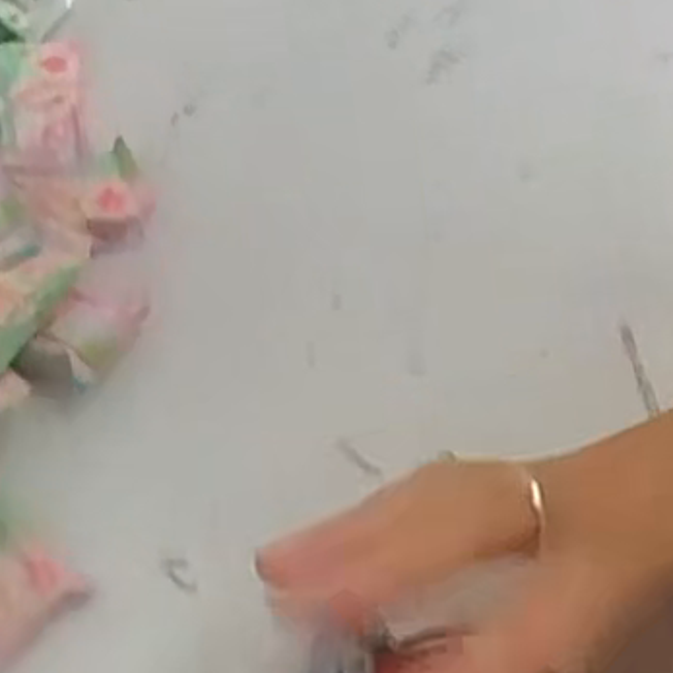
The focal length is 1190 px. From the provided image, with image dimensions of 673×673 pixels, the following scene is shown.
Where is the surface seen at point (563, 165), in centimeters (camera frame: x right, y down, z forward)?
(7.8, -5.9, 40.9)

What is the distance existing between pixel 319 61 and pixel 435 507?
21.7cm

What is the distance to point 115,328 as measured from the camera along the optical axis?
0.38 m

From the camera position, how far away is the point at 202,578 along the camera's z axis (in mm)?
350

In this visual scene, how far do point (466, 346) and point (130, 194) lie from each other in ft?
0.41

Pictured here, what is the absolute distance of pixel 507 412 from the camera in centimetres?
37.0

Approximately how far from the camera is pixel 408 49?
0.44 metres

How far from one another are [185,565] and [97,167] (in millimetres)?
142

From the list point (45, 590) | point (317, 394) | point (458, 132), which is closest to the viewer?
point (45, 590)

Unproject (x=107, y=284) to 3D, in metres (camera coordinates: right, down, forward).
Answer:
(-0.074, -0.017, 0.386)

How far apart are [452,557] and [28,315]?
162 mm

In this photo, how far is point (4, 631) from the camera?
33.4cm

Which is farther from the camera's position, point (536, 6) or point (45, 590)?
point (536, 6)

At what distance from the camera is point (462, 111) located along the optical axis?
42.1 cm

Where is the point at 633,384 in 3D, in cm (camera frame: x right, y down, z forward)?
(9.0, 1.4, 37.0)

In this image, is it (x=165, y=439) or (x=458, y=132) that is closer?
(x=165, y=439)

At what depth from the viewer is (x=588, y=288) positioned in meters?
0.39

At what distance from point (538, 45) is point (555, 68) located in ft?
0.04

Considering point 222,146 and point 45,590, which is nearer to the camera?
point 45,590

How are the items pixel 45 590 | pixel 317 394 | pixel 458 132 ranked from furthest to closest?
pixel 458 132, pixel 317 394, pixel 45 590

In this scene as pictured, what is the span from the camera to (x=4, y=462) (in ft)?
1.17

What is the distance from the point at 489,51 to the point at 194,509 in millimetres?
198

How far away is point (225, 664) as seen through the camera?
34.0 centimetres
